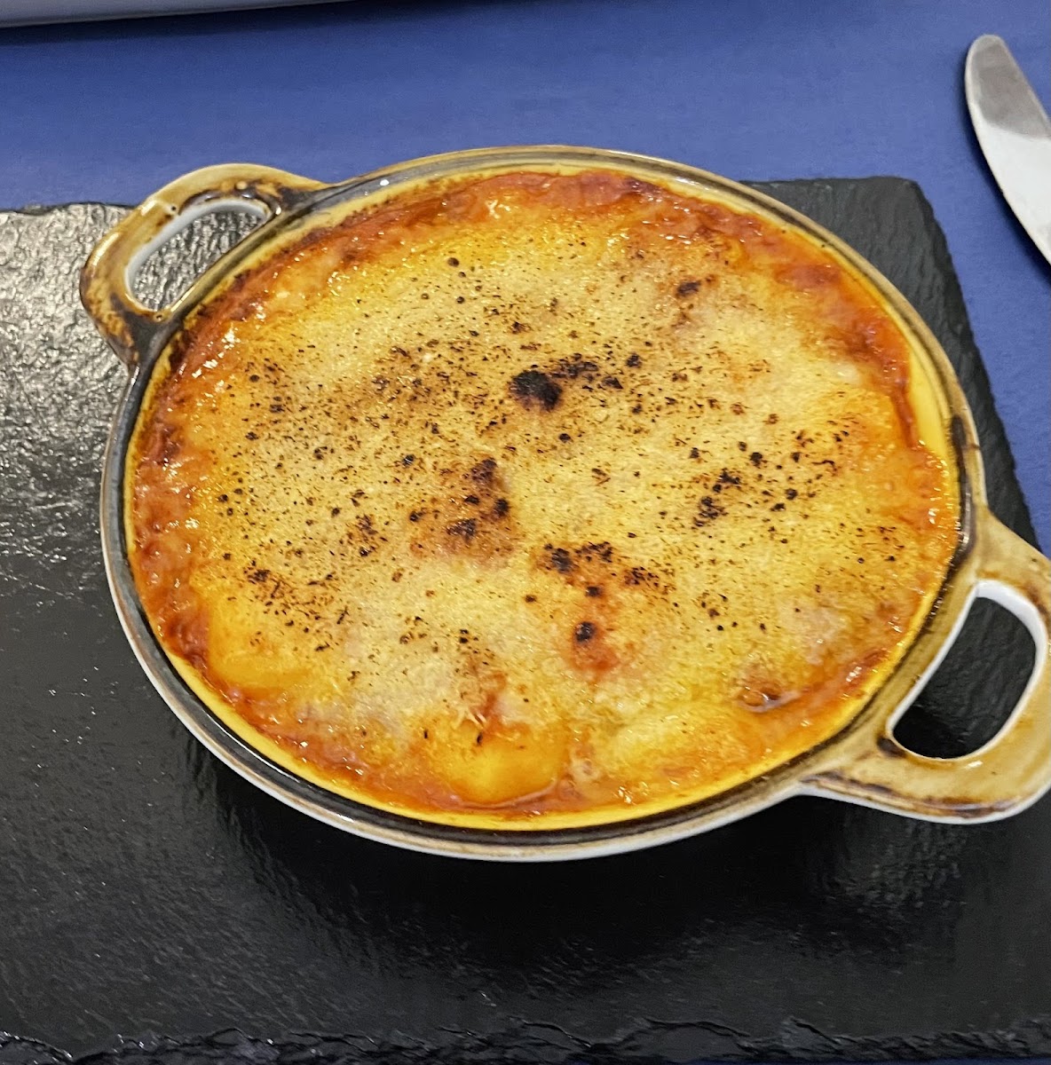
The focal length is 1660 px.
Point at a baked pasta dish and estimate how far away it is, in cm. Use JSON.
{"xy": [540, 500], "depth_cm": 30.4}
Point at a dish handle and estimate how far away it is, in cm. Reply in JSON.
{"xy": [161, 229], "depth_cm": 33.2}
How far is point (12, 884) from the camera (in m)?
0.31
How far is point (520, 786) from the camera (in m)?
0.28
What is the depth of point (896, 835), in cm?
30.9
